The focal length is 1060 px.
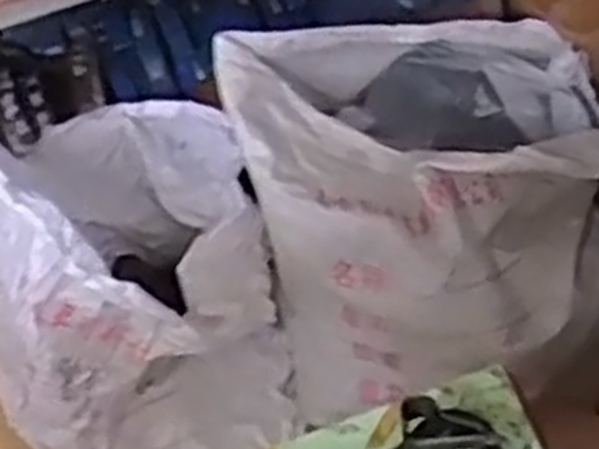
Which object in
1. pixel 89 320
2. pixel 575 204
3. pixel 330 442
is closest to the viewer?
pixel 330 442

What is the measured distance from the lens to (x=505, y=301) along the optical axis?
1518 millimetres

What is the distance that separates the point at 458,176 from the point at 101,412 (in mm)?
621

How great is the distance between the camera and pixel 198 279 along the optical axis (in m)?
1.620

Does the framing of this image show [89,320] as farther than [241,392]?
No

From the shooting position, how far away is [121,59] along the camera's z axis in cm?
169.9

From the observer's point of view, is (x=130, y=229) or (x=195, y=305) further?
(x=130, y=229)

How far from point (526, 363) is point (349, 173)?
1.316ft

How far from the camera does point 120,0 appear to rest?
174.4 centimetres

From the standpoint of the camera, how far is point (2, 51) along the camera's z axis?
73.07 inches

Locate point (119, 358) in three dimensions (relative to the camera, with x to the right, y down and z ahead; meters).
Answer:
(-0.251, 0.189, 1.549)

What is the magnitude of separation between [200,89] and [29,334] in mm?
467

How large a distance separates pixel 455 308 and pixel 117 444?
548 mm

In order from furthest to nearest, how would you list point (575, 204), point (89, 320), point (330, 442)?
point (575, 204)
point (89, 320)
point (330, 442)

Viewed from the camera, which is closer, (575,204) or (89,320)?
(89,320)

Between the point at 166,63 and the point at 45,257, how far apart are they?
410 millimetres

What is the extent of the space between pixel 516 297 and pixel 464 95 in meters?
0.342

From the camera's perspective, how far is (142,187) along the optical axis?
67.42 inches

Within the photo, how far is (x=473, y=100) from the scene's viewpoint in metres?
1.656

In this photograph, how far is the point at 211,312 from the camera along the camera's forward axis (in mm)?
1592

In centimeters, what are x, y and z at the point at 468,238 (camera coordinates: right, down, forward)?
(24.4, 2.1, 151.1)

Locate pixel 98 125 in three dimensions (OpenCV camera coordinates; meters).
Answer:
(-0.298, -0.149, 1.650)

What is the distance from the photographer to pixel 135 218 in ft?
5.789
